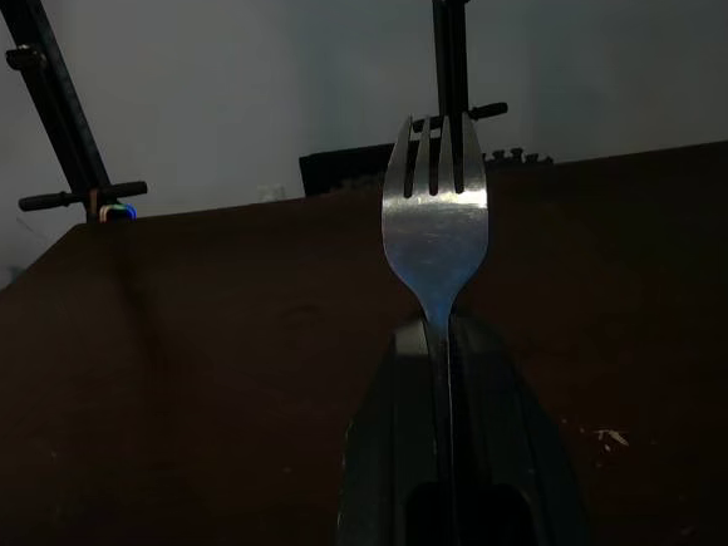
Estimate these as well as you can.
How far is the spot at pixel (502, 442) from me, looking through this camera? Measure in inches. about 2.9 in
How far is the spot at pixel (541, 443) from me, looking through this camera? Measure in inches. about 2.9 in
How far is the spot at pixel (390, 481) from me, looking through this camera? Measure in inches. about 2.7 in
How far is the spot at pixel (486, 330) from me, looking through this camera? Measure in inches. about 3.9 in
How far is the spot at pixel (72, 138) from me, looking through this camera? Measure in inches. about 39.0 in
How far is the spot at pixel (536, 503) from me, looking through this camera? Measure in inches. about 2.6 in
